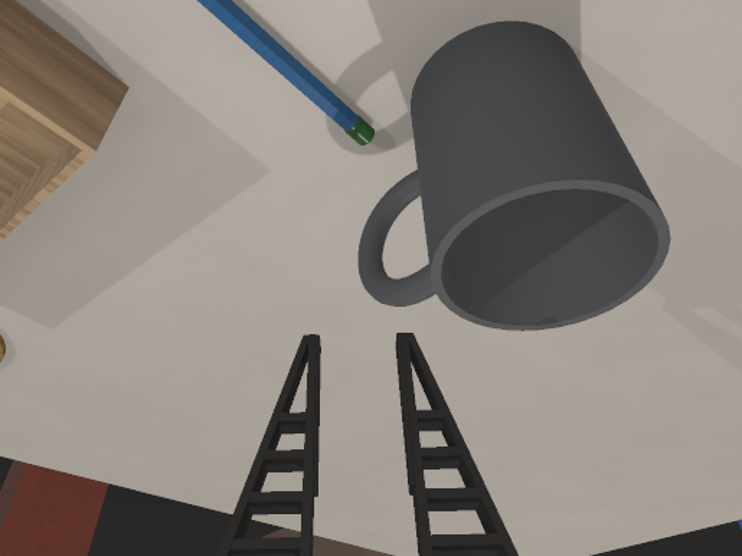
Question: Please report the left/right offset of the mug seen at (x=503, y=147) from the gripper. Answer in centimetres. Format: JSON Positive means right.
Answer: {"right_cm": 4.1}

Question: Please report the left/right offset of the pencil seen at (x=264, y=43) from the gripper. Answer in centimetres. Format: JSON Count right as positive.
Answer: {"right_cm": -3.0}

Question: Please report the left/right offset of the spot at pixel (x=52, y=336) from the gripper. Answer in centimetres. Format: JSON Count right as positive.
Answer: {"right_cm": -18.3}

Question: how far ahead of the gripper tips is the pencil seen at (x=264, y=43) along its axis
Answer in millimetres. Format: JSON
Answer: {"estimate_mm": 107}

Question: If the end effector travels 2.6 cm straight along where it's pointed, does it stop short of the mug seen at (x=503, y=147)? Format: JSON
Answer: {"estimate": true}

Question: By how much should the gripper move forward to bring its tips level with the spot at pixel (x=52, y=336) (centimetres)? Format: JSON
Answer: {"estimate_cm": 12.4}

